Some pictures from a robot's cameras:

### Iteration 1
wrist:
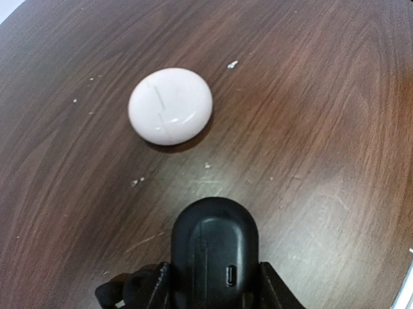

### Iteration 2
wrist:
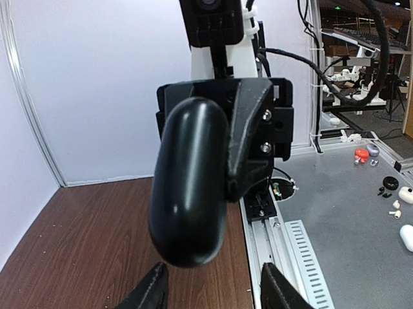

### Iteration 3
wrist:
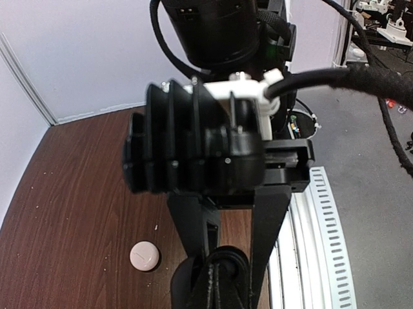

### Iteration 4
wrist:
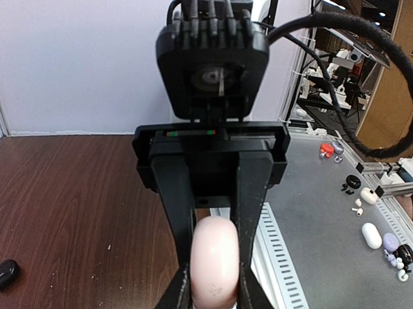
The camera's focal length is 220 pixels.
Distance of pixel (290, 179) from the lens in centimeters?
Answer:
52.4
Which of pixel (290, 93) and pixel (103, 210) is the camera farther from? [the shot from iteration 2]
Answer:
pixel (103, 210)
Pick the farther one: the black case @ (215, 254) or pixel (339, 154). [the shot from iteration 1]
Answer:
pixel (339, 154)
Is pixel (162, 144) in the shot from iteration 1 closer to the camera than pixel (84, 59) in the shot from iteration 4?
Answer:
Yes.
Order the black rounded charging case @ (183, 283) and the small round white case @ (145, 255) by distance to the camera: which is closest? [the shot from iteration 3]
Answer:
black rounded charging case
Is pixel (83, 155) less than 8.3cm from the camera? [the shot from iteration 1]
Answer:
No.
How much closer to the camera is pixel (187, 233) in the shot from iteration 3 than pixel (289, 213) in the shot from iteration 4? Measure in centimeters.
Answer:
31.9
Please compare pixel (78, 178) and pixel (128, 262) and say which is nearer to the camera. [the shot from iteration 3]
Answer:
pixel (128, 262)
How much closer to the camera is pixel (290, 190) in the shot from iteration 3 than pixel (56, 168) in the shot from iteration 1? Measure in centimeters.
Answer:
2.0
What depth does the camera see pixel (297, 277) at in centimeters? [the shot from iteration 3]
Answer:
27.2
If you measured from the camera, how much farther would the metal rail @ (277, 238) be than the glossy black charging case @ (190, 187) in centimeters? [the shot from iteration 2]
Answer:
34.8
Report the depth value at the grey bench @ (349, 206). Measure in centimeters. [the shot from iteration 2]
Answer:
43.8
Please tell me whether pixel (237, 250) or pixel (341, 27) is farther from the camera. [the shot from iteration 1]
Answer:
pixel (341, 27)
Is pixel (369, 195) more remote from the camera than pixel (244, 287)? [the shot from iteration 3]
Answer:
Yes.
